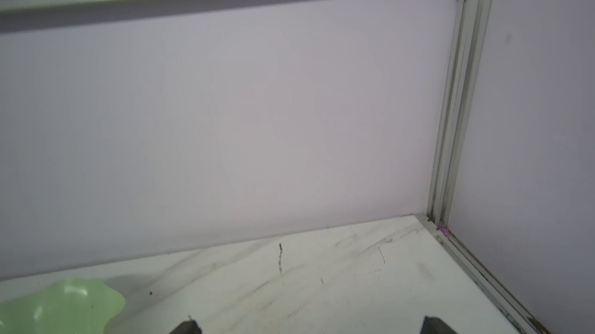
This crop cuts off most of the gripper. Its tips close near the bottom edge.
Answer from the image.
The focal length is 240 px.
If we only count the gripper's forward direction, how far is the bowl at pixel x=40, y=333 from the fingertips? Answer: 14.3 cm
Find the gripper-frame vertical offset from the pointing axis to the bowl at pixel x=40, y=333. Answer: down: 20.5 cm
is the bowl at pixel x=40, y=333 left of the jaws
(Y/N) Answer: Y
